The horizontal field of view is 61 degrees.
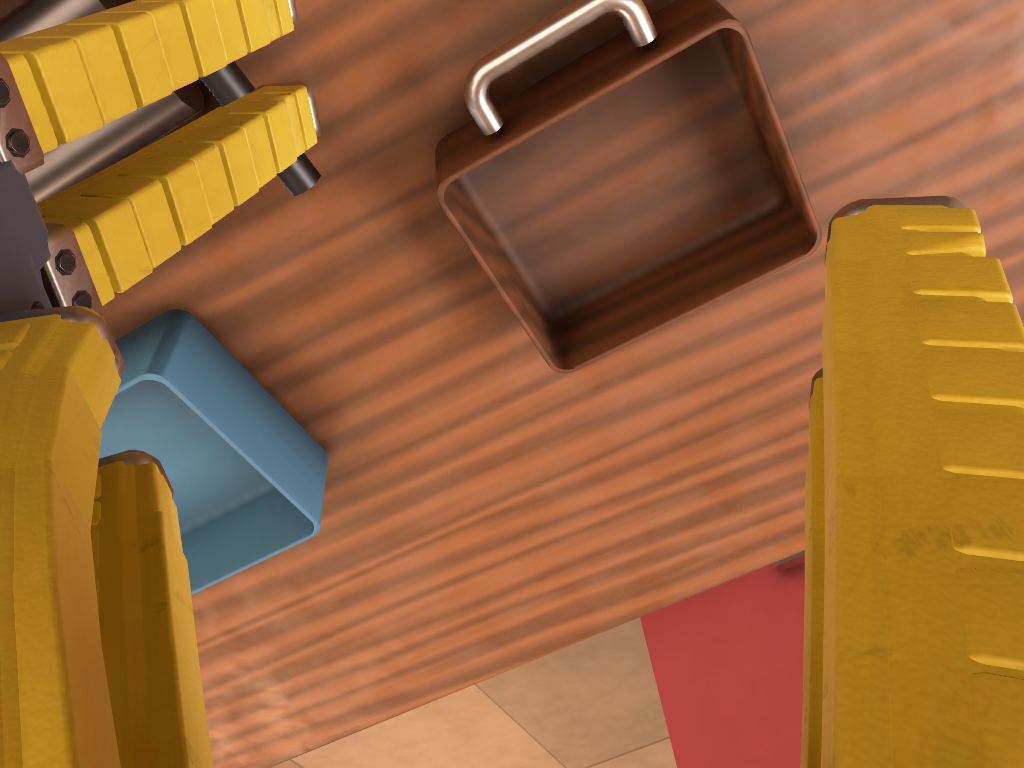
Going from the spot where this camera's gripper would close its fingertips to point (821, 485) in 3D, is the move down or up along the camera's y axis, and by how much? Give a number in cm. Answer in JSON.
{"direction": "down", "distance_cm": 1.8}

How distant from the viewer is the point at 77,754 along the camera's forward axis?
0.071 meters

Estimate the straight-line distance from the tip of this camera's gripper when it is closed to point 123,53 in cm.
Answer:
9.4

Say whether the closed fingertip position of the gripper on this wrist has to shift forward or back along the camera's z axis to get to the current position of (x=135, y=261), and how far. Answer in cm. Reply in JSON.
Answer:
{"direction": "forward", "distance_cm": 2.6}

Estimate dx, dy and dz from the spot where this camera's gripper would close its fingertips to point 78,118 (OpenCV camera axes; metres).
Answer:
(-0.072, -0.045, 0.009)

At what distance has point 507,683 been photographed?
82.07 inches

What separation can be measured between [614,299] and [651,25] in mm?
146

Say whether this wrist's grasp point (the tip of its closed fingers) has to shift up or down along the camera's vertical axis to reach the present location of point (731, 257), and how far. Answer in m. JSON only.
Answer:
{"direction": "up", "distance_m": 0.059}

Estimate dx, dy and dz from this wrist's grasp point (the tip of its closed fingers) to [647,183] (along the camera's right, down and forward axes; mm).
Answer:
(72, -95, 273)

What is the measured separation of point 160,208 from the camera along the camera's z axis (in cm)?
17.9

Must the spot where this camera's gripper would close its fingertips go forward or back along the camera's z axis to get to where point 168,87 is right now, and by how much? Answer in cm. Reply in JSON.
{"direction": "forward", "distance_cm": 3.1}

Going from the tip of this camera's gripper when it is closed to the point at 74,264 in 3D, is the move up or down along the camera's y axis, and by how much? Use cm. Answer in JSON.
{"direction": "up", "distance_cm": 1.9}

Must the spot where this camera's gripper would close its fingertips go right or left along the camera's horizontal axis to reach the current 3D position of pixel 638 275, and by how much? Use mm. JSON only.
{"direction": "right", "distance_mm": 72}

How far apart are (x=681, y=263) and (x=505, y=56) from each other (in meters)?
0.150

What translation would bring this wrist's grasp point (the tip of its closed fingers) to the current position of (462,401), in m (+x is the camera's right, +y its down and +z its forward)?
(-0.022, 0.013, 0.349)

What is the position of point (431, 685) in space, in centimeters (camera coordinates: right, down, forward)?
(-6.2, 23.1, 66.2)

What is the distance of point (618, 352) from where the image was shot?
1.588 feet

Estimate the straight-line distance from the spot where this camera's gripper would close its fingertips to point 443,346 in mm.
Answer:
326

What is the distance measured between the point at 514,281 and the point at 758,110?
0.445ft

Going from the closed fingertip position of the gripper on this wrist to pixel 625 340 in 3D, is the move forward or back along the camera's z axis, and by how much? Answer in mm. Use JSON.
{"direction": "forward", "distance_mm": 272}
